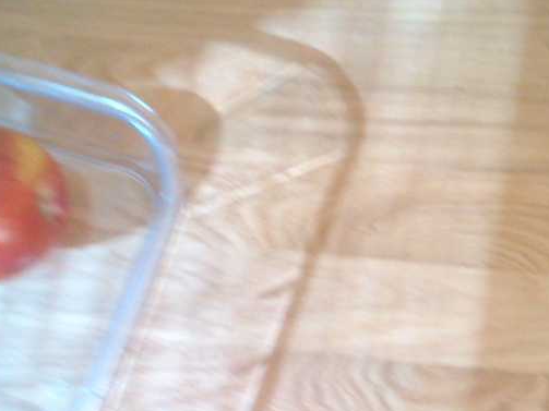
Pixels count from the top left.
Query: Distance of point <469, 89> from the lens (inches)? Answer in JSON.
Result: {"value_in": 13.4}
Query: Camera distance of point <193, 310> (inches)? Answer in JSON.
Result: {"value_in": 12.7}
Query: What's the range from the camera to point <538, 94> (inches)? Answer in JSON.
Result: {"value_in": 13.5}
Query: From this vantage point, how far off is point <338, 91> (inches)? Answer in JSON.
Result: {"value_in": 13.3}
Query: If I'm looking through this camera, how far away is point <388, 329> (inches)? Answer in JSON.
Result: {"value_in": 12.9}
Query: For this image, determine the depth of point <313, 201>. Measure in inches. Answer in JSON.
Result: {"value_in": 13.0}
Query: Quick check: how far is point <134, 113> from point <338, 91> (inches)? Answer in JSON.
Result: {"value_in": 4.0}
